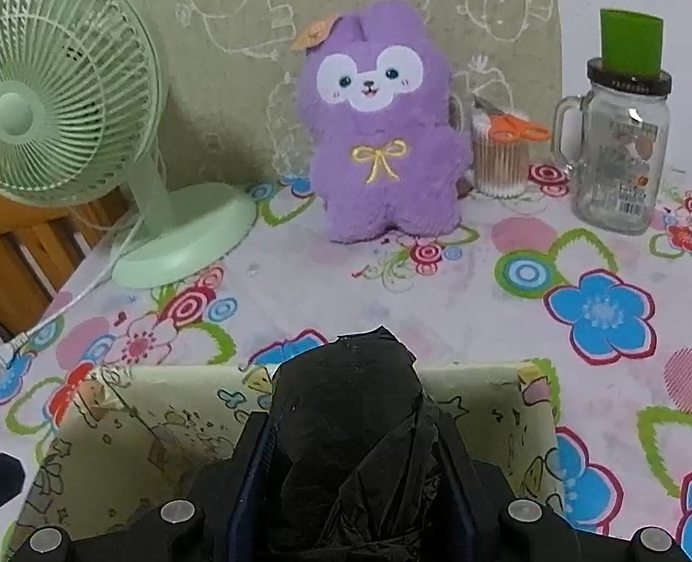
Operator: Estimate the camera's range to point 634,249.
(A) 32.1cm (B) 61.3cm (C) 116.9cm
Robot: A
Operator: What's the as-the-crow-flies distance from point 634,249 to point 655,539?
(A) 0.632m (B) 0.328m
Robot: B
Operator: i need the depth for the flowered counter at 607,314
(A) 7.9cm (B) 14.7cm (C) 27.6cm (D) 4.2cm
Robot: C
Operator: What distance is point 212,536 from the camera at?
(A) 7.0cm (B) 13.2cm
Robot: A
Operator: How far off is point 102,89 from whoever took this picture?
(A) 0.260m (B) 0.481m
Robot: A
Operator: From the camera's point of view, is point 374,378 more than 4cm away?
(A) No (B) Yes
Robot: B
